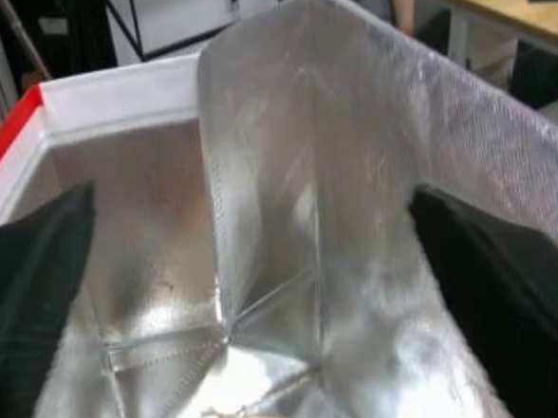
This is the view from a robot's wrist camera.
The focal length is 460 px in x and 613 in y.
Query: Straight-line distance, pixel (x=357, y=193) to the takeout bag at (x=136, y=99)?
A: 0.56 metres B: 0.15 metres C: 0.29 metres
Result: B
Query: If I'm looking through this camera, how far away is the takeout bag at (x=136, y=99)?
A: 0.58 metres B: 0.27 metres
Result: B
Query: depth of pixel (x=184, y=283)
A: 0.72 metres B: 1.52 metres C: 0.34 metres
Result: C
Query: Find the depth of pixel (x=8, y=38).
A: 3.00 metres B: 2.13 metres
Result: B
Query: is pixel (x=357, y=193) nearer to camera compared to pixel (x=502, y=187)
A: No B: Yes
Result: A
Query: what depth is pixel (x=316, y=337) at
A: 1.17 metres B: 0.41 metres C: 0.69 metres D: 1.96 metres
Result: B
